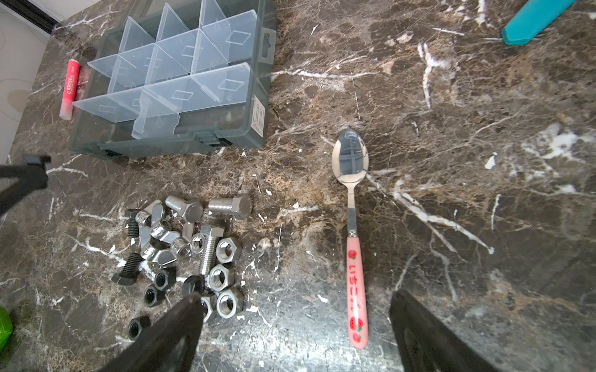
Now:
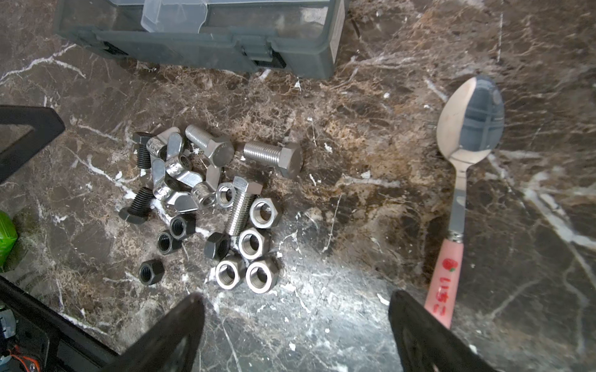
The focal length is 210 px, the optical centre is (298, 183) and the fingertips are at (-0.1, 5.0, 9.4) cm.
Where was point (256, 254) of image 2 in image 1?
[223, 285]
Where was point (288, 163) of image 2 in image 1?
[238, 208]
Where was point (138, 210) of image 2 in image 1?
[128, 273]
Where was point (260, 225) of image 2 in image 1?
[224, 260]
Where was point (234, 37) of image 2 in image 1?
[193, 133]
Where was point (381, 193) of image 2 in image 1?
[308, 216]
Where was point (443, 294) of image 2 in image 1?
[353, 278]
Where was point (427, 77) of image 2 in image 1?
[322, 135]
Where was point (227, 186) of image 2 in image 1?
[198, 236]
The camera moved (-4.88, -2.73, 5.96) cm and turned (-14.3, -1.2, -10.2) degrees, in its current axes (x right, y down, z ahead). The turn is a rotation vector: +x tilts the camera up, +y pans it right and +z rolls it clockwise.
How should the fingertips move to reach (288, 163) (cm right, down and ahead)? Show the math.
In image 1: (238, 208)
Lens distortion: small
Corrected for the turn = (238, 208) rotated by (14.3, 1.2, 10.2) degrees = (243, 145)
Disparity in x = 243 − 288 = -45 px
Pixels from centre = 243 − 298 = -55 px
Depth = (focal length × move right − pixels from centre × move ahead) / disparity = (210 × (-4.88) − (-55) × 5.96) / (-45) = (-1024.8 − (-327.8)) / (-45) = -697 / (-45) = 15.5 cm
Right of the camera = (x − centre x) × depth / focal length = (288 − 298) × 15.5 / 210 = -0.7 cm
Down from the camera = (y − centre y) × depth / focal length = (163 − 183) × 15.5 / 210 = -1.5 cm
Offset = (right, down, depth) − fingertips = (-0.7, -1.5, 15.5) − (-0.1, 5.0, 9.4) = (-0.6, -6.5, 6.1) cm
Between the fingers? no
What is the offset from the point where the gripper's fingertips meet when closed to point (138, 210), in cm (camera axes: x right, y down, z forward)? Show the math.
In image 1: (128, 273)
Lens distortion: small, but non-square pixels can throw off triangulation
Depth by eye ≈ 21.6 cm
Right of the camera ≈ -16.5 cm
Down from the camera ≈ 2.6 cm
Offset = (right, down, depth) − fingertips = (-16.5, 2.6, 21.6) − (-0.1, 5.0, 9.4) = (-16.4, -2.4, 12.2) cm
Between the fingers? no
